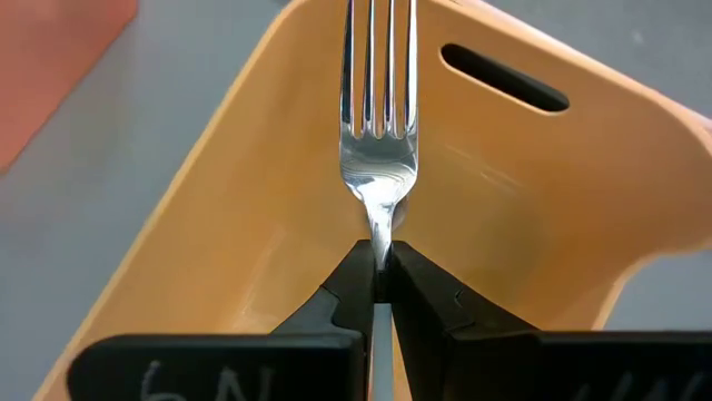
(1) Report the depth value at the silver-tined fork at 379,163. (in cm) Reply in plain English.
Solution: The camera sees the silver-tined fork at 379,163 at a depth of 11.4 cm.
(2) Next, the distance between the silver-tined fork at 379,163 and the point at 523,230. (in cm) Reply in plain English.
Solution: The point at 523,230 lies at a distance from the silver-tined fork at 379,163 of about 9.6 cm.
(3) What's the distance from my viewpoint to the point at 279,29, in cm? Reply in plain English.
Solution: The camera is separated from the point at 279,29 by 11.5 cm.
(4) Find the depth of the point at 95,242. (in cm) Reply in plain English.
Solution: Relative to the camera, the point at 95,242 sits at a depth of 19.5 cm.
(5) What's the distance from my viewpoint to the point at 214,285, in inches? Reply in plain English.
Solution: From the lens, the point at 214,285 is about 5.9 in away.
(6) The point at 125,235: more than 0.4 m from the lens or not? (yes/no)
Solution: No.
